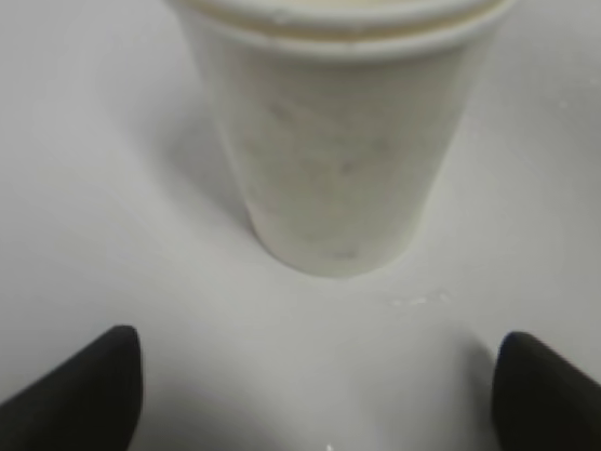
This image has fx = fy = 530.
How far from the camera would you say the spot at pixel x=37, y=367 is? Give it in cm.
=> Somewhere near 13.3 cm.
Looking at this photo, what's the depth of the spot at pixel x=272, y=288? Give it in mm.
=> 142 mm or so.
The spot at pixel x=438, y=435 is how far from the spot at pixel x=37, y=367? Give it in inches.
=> Around 3.8 in.
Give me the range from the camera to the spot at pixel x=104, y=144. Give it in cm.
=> About 17.7 cm.
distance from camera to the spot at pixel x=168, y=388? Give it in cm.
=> Maybe 12.8 cm.
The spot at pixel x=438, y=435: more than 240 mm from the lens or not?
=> no
